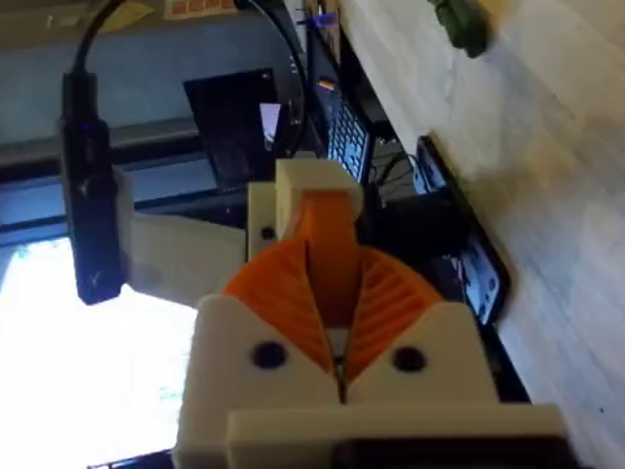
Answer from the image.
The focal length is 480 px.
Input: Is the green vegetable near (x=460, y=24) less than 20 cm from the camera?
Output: no
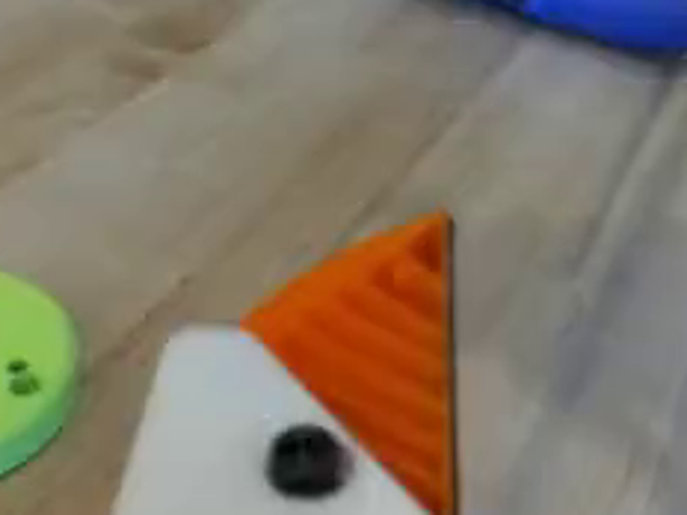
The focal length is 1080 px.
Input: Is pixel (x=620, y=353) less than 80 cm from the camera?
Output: yes
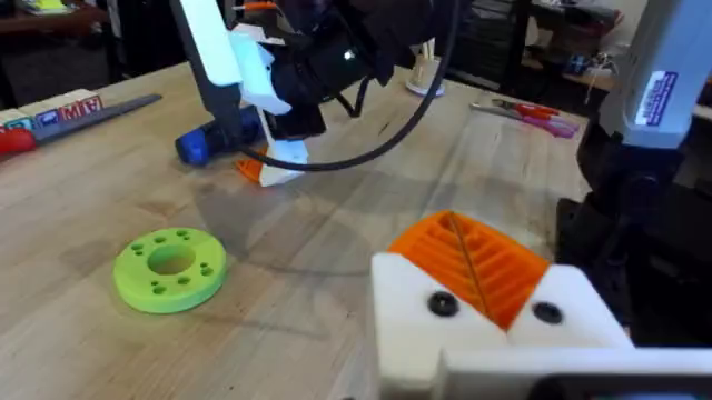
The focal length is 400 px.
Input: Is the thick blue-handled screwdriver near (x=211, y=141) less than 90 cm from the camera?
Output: yes
